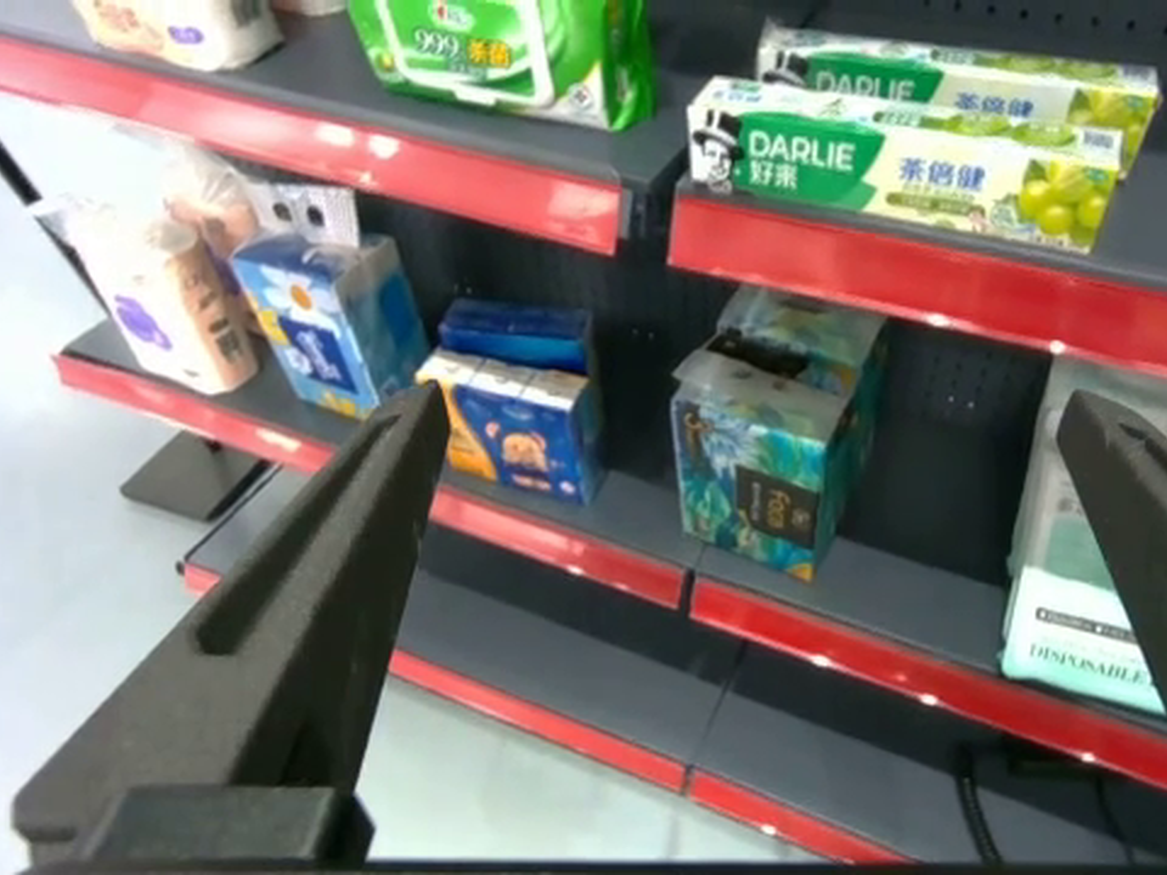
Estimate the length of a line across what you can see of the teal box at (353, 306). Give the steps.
Physical size ≈ 14.1 cm
Opposite edges: (273, 345), (406, 281)
Size in pixels = √((406 − 273)² + (345 − 281)²) = 148 px
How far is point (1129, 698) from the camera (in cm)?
59.7
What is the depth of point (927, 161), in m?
0.39
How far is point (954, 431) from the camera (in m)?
0.81
